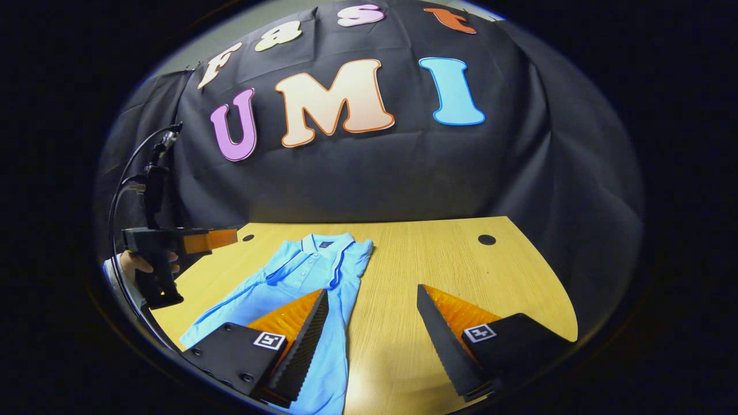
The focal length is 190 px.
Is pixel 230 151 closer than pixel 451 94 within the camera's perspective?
No

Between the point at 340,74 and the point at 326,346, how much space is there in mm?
770

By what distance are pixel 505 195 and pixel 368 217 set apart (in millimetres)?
513

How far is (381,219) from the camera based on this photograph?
64.4 cm

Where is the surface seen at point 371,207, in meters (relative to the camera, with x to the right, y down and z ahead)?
(0.008, -0.017, 0.623)

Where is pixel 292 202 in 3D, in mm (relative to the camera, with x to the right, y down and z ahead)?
(-292, -41, 654)

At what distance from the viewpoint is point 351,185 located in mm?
589

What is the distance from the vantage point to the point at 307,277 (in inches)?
16.13

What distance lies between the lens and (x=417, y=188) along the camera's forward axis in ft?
1.85

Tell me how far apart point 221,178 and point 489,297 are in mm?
978

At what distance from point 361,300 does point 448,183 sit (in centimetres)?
45.4

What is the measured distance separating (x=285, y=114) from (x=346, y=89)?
0.706ft

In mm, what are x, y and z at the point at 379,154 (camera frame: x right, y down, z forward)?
(29, -195, 527)

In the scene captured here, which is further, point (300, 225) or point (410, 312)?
point (300, 225)

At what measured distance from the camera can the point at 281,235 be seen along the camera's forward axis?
24.93 inches

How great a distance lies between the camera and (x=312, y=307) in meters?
0.11

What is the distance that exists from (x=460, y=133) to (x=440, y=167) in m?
0.14

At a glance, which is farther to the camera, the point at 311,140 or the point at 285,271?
the point at 311,140

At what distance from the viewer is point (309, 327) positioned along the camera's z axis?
0.282 ft

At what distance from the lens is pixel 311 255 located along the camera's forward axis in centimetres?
49.6

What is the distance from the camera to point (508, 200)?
531 millimetres

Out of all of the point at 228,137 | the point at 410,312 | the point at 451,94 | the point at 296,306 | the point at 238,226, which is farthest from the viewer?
the point at 238,226

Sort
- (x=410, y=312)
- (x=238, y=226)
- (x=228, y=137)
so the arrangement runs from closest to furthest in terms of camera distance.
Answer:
(x=410, y=312) < (x=228, y=137) < (x=238, y=226)
